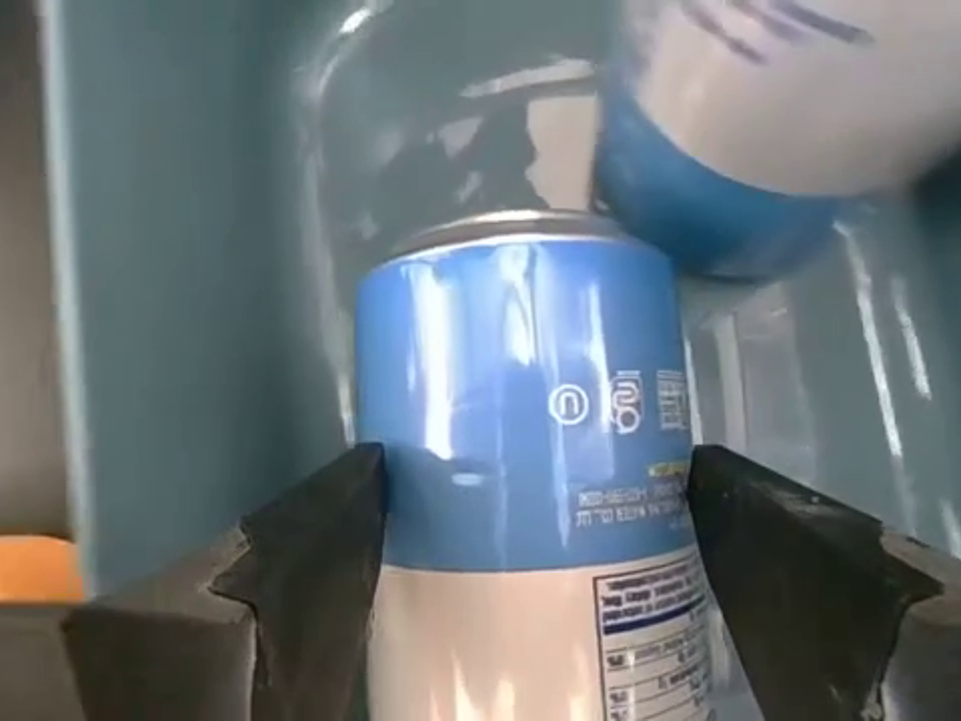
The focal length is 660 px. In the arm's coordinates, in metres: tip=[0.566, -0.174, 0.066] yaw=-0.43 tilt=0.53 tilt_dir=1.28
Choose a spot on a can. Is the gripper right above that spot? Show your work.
Can: at (539, 603)
Spot straight below the gripper: (539, 473)
Gap right in the picture: about 0.000 m
Gap up in the picture: about -0.019 m
Picture right, in the arm's axes = (cos(yaw), sin(yaw)) = (cos(-0.43), sin(-0.43)) = (0.909, -0.417)
Picture up, in the arm's axes = (-sin(yaw), cos(yaw)) = (0.417, 0.909)
Move = gap right * picture right + gap up * picture up = 0.000 * (0.909, -0.417) + (-0.019) * (0.417, 0.909) = (-0.008, -0.017) m
Target = tip + move = (0.566, -0.174) + (-0.008, -0.017) = (0.558, -0.191) m
Length of the move = sqrt((-0.008)^2 + (-0.017)^2) = 0.019 m
Lined up (within 0.02 m)? 0.019 < 0.02, so yes
